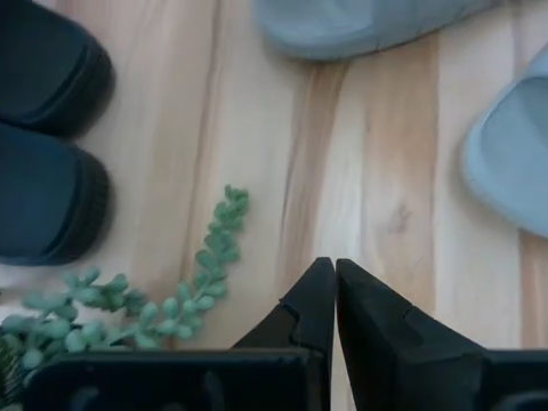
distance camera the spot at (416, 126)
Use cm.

22.9

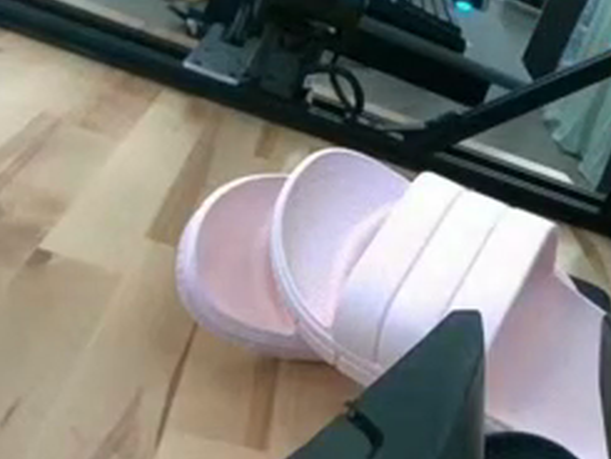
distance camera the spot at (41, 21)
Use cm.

75.1

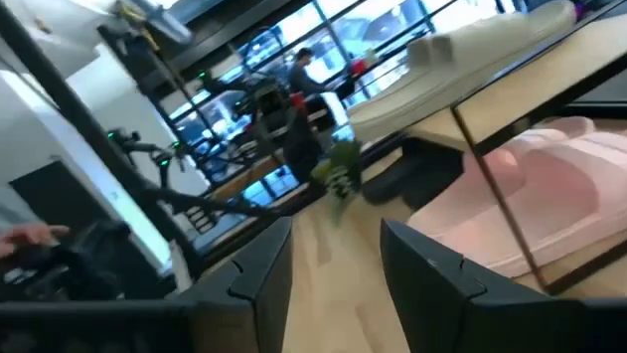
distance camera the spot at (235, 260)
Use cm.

7.4

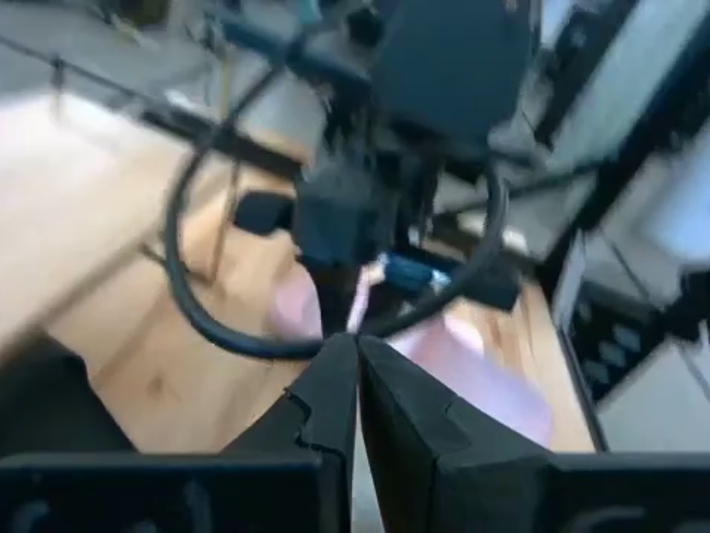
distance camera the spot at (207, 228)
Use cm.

59.0

